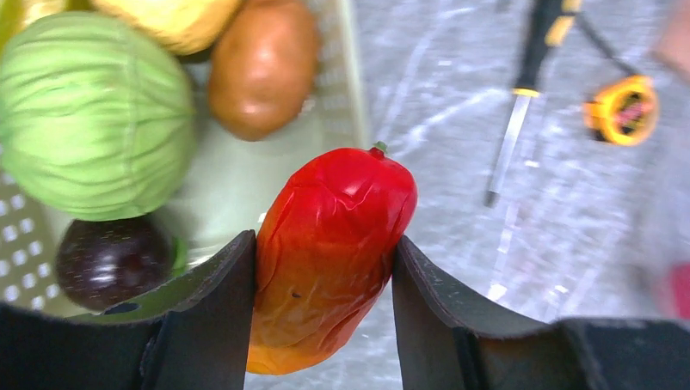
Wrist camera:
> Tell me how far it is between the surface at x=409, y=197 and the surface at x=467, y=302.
Approximately 0.05 metres.
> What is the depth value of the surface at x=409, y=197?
Approximately 0.13 metres.
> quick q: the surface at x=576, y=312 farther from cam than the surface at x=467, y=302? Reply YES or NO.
YES.
